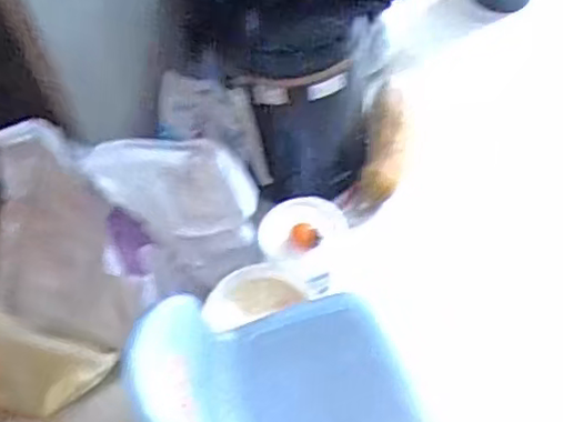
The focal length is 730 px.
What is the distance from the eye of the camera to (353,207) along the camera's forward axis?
5.161 ft

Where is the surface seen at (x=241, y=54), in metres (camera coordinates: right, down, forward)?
(-0.074, -0.290, 1.354)

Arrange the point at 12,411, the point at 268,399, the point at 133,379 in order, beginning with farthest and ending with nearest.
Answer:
the point at 12,411 > the point at 268,399 > the point at 133,379

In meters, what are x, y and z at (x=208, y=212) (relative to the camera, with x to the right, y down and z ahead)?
(-0.132, 0.003, 1.317)

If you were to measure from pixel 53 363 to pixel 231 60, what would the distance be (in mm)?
671

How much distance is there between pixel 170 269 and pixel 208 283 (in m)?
0.079

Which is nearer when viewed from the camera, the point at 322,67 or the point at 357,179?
the point at 322,67

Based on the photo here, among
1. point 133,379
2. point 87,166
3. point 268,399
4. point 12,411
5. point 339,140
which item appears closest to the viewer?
point 133,379

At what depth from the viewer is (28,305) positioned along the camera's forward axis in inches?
55.35

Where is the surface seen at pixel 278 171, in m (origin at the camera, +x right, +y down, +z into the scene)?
(-0.007, -0.083, 1.522)

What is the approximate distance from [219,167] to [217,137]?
18.2cm

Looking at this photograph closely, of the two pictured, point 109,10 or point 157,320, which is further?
point 109,10

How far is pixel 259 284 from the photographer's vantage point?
4.483 feet

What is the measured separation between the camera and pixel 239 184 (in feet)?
4.332

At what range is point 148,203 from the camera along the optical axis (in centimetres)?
127.1

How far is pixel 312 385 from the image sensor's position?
1053mm

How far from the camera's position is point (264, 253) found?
1.390m

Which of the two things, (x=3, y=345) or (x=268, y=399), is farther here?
(x=3, y=345)

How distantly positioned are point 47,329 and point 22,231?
0.194 meters

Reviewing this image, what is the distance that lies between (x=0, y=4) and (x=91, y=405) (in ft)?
2.362

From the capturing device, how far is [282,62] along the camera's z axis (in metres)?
1.343

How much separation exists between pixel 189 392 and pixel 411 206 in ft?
2.641

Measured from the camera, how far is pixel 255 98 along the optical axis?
4.468 ft
